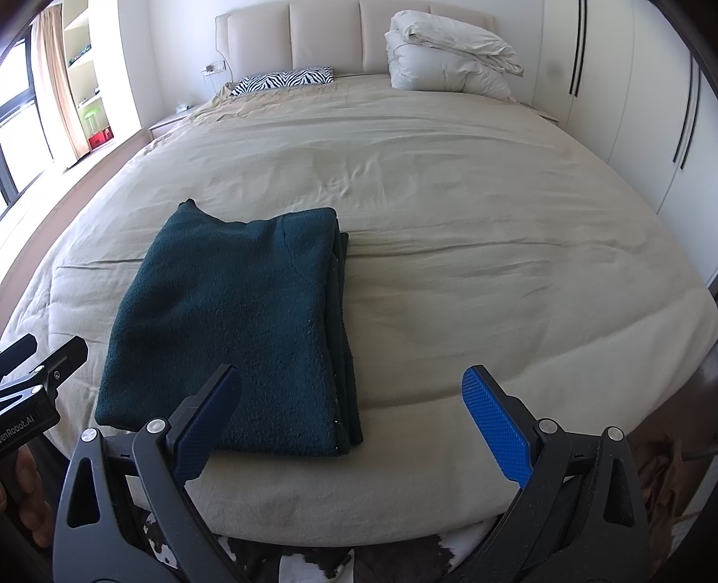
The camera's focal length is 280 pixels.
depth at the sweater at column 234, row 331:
8.5in
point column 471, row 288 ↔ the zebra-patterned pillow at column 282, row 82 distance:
64.0in
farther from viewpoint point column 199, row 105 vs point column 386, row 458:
Point column 199, row 105
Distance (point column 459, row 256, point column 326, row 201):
8.5in
